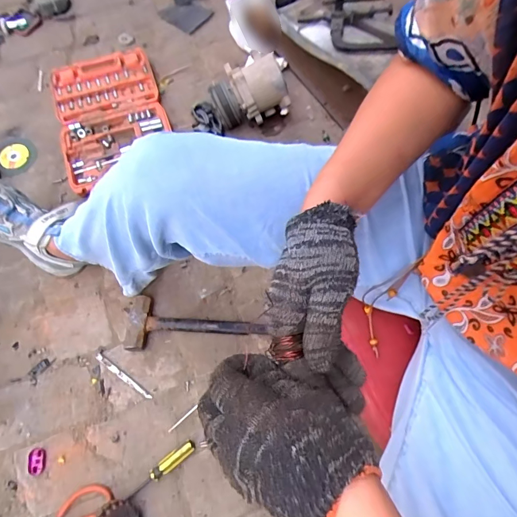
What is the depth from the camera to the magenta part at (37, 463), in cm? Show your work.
Edges: (37, 447), (36, 476)
Actual span across the line of sight ≈ 5.0 cm
Span in the image = sqrt((37 - 36)^2 + (476 - 447)^2) = 29 px
Focal length ≈ 380 px
Depth = focal length * actual span / span in the image = 380 * 5.0 / 29 = 65.5 cm
